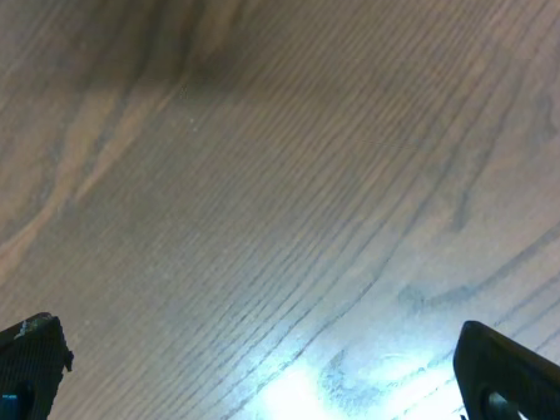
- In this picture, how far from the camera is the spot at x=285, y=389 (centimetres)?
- It's roughly 25.5 centimetres from the lens.
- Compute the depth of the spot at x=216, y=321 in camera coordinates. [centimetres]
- 25.0 centimetres, roughly.
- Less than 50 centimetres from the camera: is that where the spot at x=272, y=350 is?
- yes
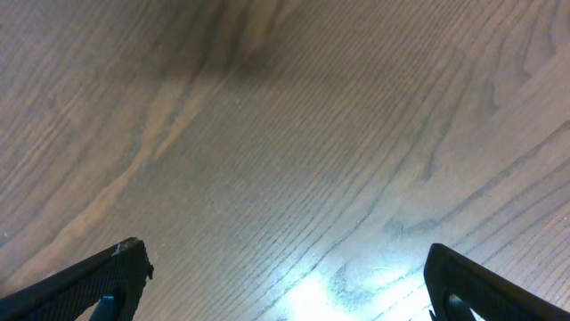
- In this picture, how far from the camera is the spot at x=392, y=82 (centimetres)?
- It's roughly 23.9 centimetres from the lens.
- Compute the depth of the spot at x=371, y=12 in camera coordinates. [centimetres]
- 23.6 centimetres, roughly.
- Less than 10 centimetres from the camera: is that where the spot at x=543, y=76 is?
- no
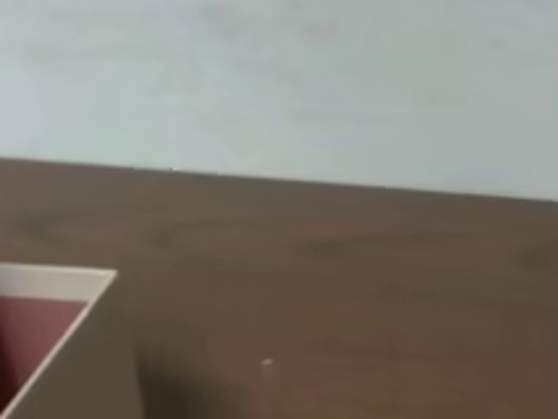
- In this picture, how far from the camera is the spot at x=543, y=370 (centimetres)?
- It's roughly 40.9 centimetres from the lens.
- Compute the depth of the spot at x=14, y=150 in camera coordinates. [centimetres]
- 70.9 centimetres, roughly.
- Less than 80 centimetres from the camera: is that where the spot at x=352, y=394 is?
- yes
